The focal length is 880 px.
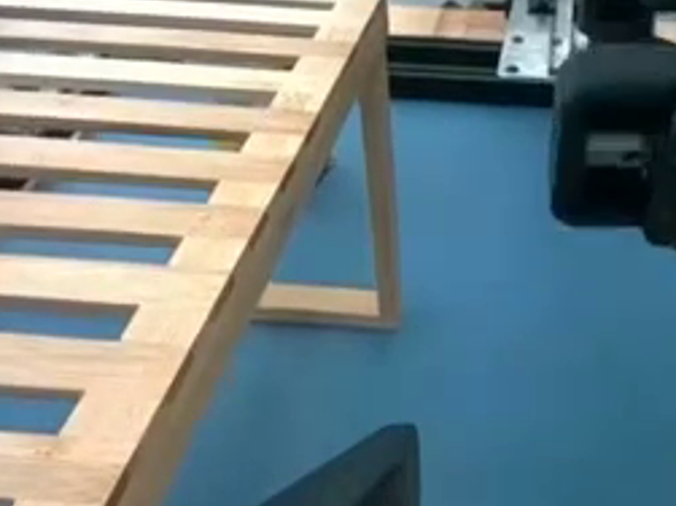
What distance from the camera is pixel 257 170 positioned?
254 mm

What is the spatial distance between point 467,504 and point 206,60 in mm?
198

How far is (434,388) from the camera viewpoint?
0.412m

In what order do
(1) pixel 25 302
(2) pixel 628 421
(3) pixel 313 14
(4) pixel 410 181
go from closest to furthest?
(1) pixel 25 302 → (3) pixel 313 14 → (2) pixel 628 421 → (4) pixel 410 181

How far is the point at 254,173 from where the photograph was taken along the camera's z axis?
252 mm

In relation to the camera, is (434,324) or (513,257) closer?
(434,324)

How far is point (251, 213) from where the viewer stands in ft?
0.774

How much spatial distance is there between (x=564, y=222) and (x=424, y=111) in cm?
37.2

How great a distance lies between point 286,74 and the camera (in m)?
0.304

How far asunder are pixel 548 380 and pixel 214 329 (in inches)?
9.49

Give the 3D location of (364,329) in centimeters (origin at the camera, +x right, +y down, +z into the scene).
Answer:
(1.5, 3.9, 45.3)

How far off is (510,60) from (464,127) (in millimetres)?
80

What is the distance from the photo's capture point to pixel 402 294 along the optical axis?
47.3cm

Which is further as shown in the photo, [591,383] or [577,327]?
[577,327]

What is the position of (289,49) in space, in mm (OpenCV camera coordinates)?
(-15, -70, 320)

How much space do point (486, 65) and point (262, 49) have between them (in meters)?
0.387

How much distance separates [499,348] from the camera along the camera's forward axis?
430 millimetres

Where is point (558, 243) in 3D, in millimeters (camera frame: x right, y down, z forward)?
(128, -6, 496)

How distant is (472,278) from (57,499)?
0.338 meters

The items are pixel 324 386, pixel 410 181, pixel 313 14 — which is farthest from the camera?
pixel 410 181

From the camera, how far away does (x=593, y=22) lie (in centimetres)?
60.9

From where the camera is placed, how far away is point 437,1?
9.966 ft

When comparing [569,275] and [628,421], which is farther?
[569,275]
